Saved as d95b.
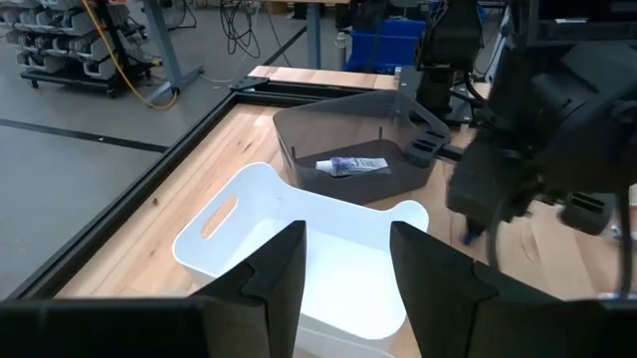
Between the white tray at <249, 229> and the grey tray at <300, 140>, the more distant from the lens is the grey tray.
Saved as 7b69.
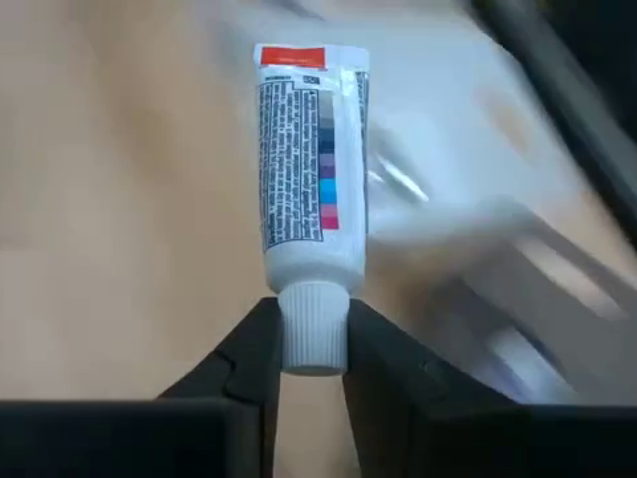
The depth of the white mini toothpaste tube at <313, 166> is 10.7 centimetres.
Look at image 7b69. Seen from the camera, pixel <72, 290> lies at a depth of 22.8 centimetres.
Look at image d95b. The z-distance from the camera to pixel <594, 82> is 16.8 centimetres.
